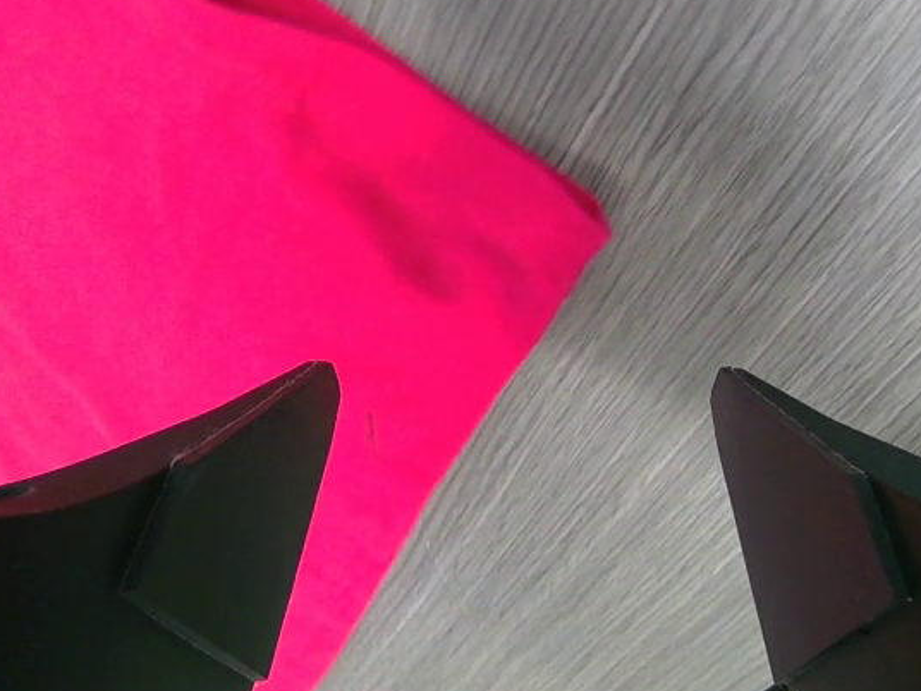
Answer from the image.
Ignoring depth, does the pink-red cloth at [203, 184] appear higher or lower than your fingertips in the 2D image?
Higher.
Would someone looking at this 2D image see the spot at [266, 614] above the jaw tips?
No.
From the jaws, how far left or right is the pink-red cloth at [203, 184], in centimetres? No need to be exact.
Left 10 centimetres.
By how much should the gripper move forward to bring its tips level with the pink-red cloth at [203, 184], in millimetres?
74 millimetres.
